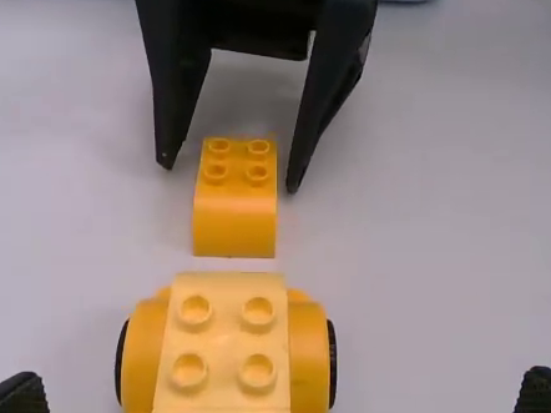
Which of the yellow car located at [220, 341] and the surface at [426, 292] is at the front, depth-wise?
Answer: the yellow car located at [220, 341]
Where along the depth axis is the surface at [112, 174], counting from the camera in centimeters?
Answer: 22.4 cm
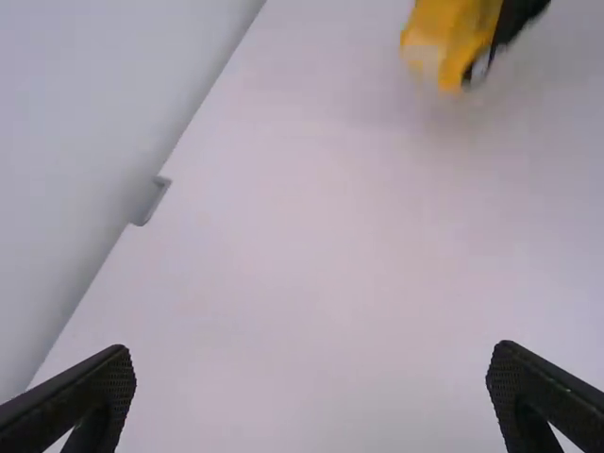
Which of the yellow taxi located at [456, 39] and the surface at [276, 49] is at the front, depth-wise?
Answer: the yellow taxi located at [456, 39]
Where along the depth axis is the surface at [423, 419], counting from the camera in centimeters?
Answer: 23.6 cm
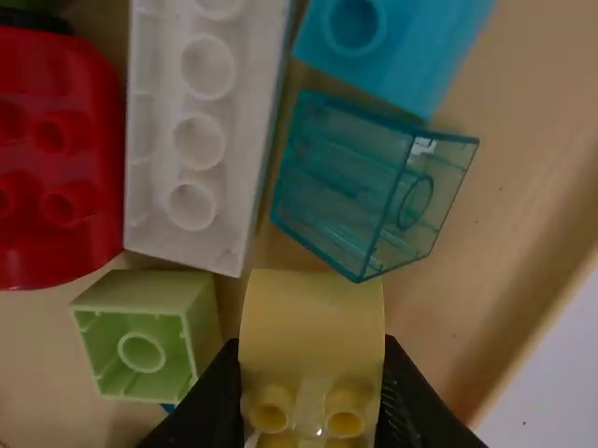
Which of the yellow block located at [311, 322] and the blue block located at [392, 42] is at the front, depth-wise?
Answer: the blue block
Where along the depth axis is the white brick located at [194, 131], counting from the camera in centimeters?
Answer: 8.2 cm
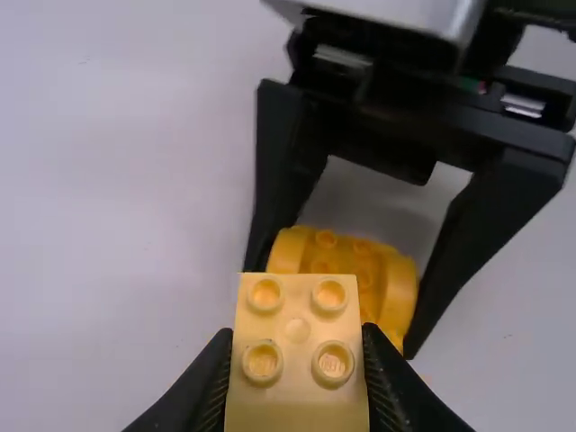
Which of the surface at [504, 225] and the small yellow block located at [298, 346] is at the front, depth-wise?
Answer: the small yellow block located at [298, 346]
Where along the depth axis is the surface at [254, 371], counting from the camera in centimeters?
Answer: 8.3 cm
